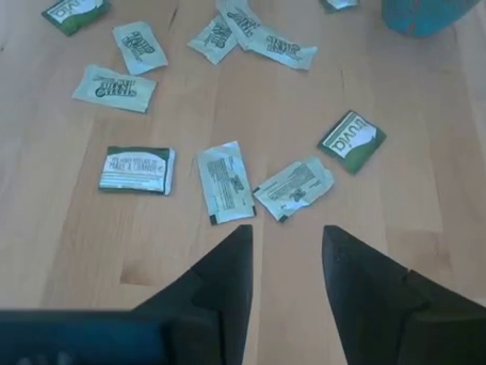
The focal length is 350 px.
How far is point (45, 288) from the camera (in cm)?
22.4
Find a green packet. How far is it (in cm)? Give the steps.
Pixel: (354, 139)
Edge pixels: (334, 126), (371, 156)
Span in pixels = sqrt((371 - 334)^2 + (156 - 126)^2) = 48 px
Actual span: about 4.0 cm
Depth = focal length * actual span / span in pixels = 350 * 4.0 / 48 = 29.2 cm
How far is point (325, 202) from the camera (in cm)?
26.8
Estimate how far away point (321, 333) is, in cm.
22.9
